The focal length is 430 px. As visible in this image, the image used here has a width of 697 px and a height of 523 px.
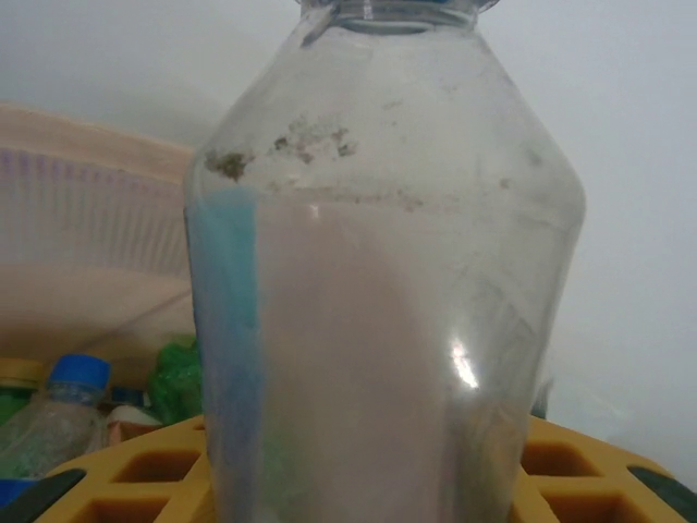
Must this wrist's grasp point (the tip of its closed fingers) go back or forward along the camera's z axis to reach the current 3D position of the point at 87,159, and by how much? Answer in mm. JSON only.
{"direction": "forward", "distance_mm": 106}

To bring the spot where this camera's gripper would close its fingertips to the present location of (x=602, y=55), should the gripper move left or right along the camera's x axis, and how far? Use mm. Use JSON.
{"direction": "right", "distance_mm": 177}

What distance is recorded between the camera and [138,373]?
33.3 cm

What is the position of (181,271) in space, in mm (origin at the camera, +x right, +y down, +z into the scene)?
(-102, 6, 268)

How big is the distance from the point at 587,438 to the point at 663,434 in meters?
0.687

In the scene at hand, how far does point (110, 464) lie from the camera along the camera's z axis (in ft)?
0.216

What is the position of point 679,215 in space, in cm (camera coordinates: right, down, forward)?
(28.5, -4.0, 36.1)

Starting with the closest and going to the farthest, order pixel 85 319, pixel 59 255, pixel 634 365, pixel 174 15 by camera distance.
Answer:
pixel 59 255, pixel 85 319, pixel 174 15, pixel 634 365

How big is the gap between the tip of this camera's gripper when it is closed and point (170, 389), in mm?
240

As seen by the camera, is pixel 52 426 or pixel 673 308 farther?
pixel 673 308

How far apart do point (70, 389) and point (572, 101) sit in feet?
1.278

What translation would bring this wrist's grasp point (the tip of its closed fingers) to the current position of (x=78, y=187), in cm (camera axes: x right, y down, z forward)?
(-13.3, -7.1, 11.7)

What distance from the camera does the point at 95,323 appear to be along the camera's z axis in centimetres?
28.9

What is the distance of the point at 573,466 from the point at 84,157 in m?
0.220

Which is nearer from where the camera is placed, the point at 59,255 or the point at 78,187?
the point at 78,187

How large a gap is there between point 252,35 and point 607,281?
1.304 ft

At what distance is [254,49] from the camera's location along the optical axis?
0.327m

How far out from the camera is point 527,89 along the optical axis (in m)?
0.317

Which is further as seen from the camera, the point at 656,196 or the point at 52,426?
the point at 656,196

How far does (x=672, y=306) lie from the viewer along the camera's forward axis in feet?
1.410

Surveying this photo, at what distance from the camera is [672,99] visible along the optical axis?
0.993 ft

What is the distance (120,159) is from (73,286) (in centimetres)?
10.5

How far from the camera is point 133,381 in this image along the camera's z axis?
0.338 metres

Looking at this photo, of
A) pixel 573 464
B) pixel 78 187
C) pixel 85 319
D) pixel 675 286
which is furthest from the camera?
pixel 675 286

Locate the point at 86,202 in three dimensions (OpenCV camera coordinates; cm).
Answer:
(-13.2, -3.1, 21.8)

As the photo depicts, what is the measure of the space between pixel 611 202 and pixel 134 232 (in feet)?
1.219

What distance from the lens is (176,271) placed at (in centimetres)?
26.8
